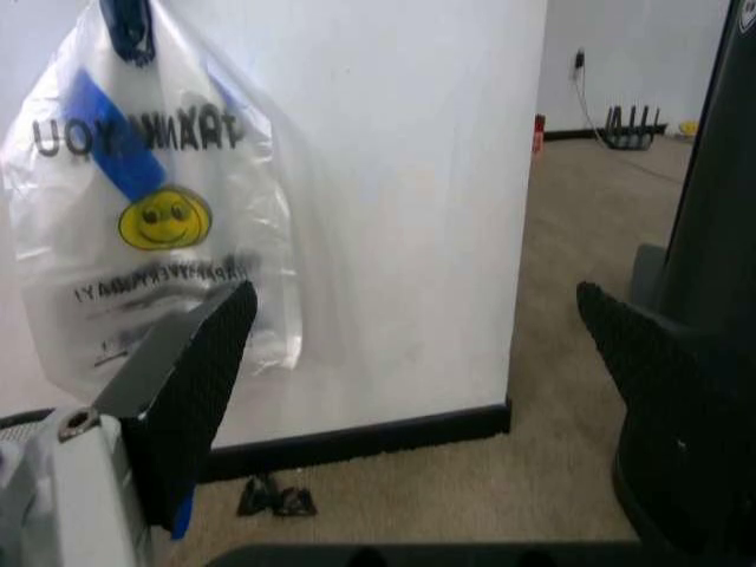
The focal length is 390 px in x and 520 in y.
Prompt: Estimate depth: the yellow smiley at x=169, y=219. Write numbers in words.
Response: Fifty centimetres

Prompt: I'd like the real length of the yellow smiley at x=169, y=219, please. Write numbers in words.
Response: Ten centimetres

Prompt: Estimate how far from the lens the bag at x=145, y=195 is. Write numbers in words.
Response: Forty-seven centimetres

